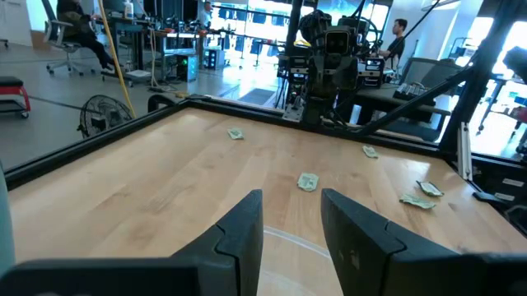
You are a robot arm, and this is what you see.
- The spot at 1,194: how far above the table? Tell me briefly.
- Its height is 9.2 cm.
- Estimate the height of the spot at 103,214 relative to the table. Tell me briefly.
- Its height is 0.0 cm.
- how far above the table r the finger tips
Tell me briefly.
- I'd estimate 17.7 cm.
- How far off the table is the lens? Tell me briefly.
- The camera is at 23.6 cm.
